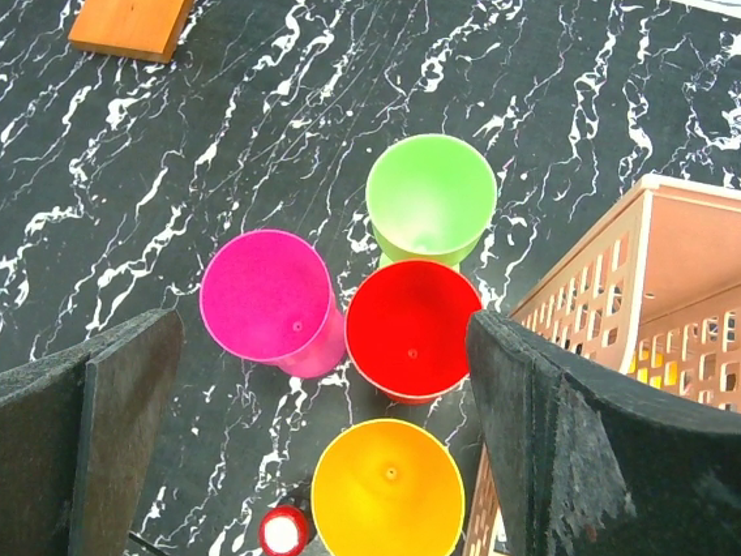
For the gripper to distance itself from the basket at column 654, row 296, does it need to move left or right?
A: left B: right
=> A: left
In which horizontal direction in the image should the gripper be moved to line up with the small red-rimmed cap at column 283, row 530?
A: right B: left
=> B: left
For moving the small red-rimmed cap at column 283, row 530 to the basket at column 654, row 296, state the direction in the image: up or down.
A: up B: down
=> A: up
